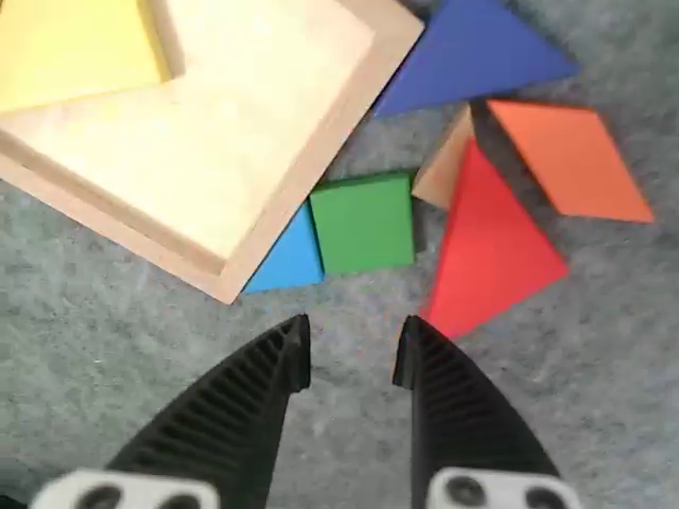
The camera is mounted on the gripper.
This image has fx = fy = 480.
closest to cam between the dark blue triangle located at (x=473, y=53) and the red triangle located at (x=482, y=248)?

The dark blue triangle is nearer the lens.

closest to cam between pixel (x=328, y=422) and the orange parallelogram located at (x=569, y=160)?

The orange parallelogram located at (x=569, y=160) is nearer the lens.

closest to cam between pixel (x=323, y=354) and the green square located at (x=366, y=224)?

The green square located at (x=366, y=224) is nearer the lens.

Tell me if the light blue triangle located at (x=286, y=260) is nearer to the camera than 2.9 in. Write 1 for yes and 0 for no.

0

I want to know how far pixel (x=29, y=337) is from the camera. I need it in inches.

Maybe 8.6 in.

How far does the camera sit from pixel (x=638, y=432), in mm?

Depth: 231 mm.

